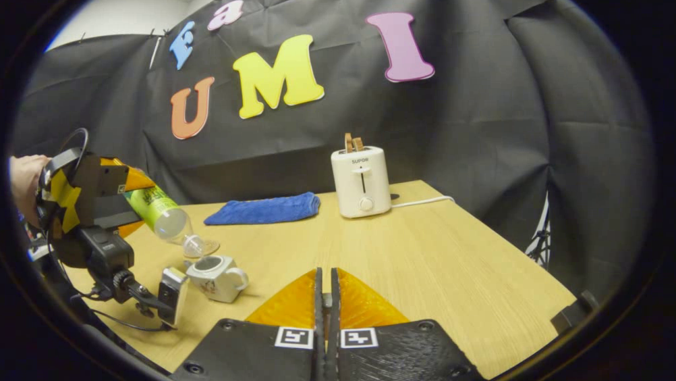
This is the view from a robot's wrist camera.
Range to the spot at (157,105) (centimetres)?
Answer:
82.9 centimetres
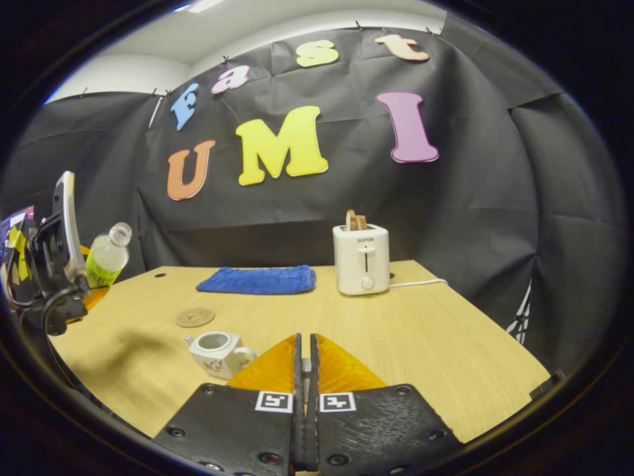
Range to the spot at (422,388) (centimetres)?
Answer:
15.9 centimetres
